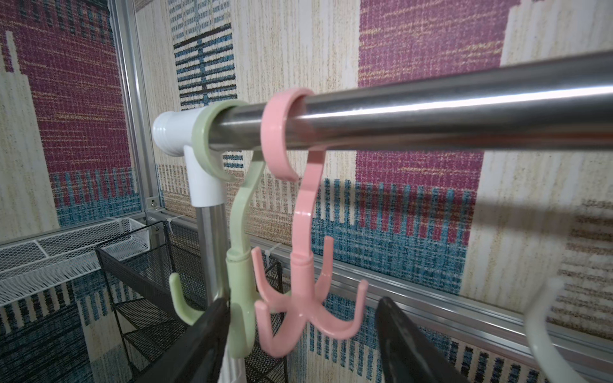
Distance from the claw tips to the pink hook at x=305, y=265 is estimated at 0.7 inches.
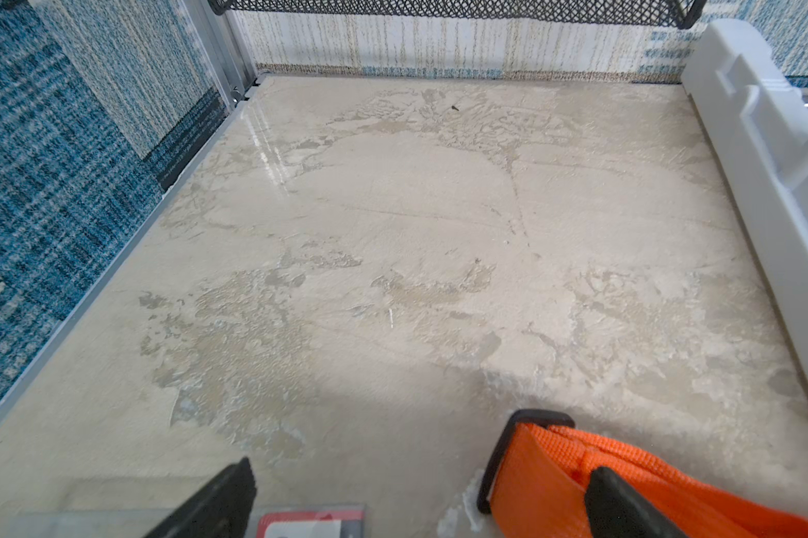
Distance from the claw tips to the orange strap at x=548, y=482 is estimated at 1.6 inches.
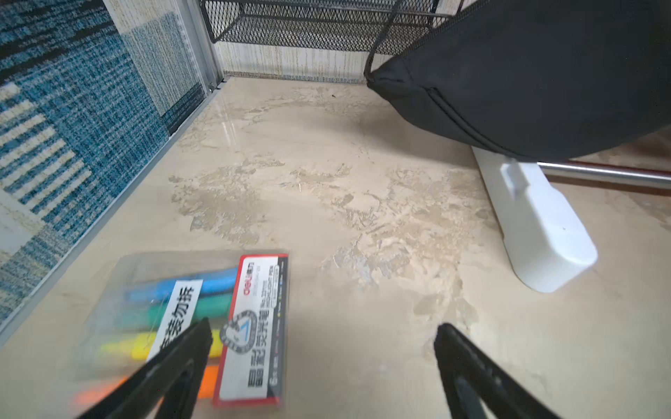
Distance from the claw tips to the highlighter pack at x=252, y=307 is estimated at 3.4 inches.
